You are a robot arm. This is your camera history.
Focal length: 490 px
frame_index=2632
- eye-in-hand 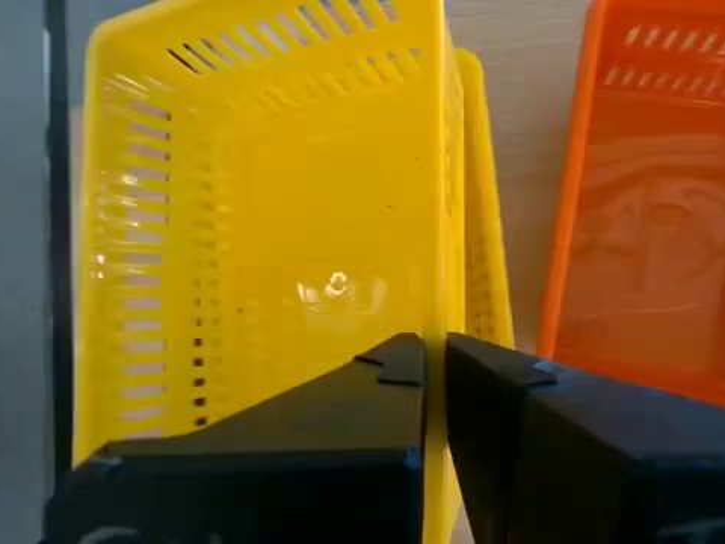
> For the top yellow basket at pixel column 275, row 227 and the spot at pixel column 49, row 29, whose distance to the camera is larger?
Between the top yellow basket at pixel column 275, row 227 and the spot at pixel column 49, row 29, the greater distance from the camera belongs to the spot at pixel column 49, row 29.
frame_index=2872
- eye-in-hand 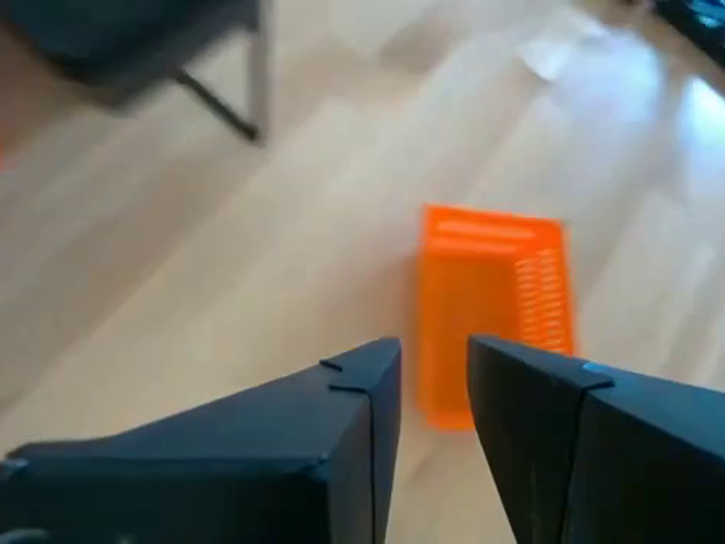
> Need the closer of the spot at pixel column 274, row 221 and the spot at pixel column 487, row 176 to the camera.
The nearer to the camera, of the spot at pixel column 274, row 221 and the spot at pixel column 487, row 176, is the spot at pixel column 274, row 221.
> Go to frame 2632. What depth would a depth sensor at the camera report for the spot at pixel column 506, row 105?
In camera coordinates, the spot at pixel column 506, row 105 has a depth of 23.8 centimetres.
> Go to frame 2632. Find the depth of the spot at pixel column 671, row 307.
The distance between the lens and the spot at pixel column 671, row 307 is 21.1 centimetres.
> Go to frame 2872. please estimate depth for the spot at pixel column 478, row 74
The distance from the camera to the spot at pixel column 478, row 74 is 48.8 centimetres.
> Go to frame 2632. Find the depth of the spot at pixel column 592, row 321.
Relative to the camera, the spot at pixel column 592, row 321 sits at a depth of 21.7 centimetres.
